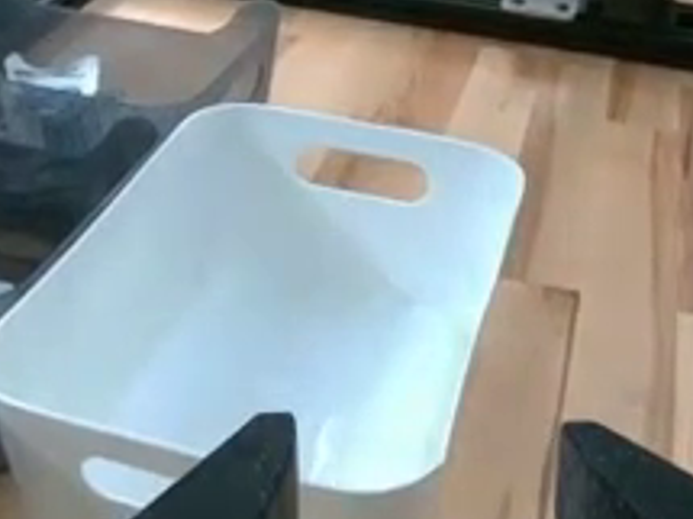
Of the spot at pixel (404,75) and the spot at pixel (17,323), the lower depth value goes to the spot at pixel (17,323).
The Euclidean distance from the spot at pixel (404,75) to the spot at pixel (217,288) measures 10.3 inches.
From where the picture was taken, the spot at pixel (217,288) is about 17.8 inches away.
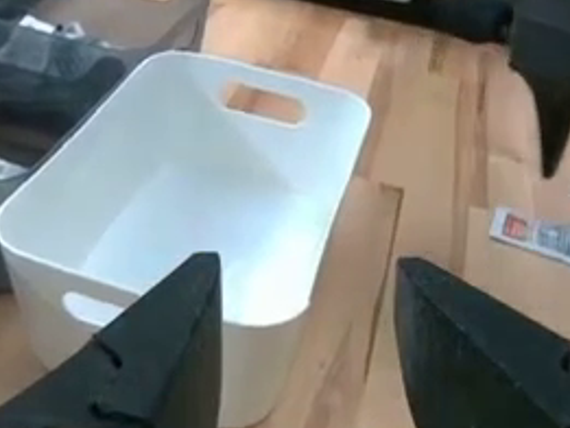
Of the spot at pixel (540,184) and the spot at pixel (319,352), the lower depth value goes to the spot at pixel (319,352).
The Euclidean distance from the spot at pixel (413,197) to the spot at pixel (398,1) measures 11.5 inches.
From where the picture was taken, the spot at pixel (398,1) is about 27.3 inches away.
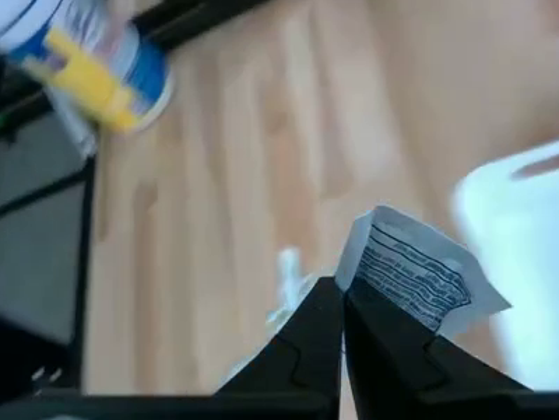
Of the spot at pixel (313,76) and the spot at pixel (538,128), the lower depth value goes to the spot at pixel (538,128).
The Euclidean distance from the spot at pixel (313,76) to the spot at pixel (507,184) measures 9.9 inches.
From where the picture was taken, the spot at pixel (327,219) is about 16.0 inches away.
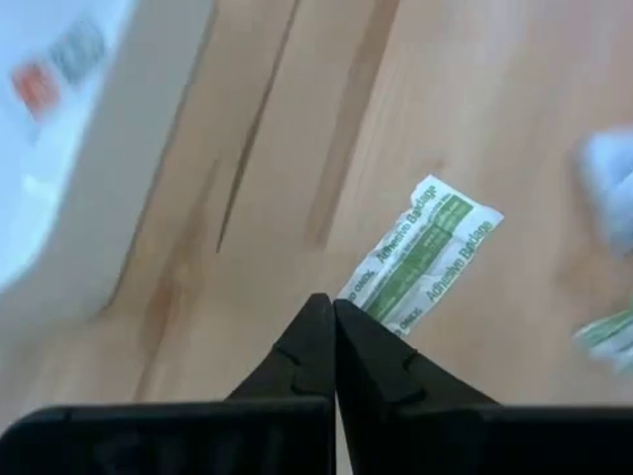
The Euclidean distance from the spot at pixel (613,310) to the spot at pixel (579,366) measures 1.0 inches.
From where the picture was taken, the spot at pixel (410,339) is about 6.7 inches away.
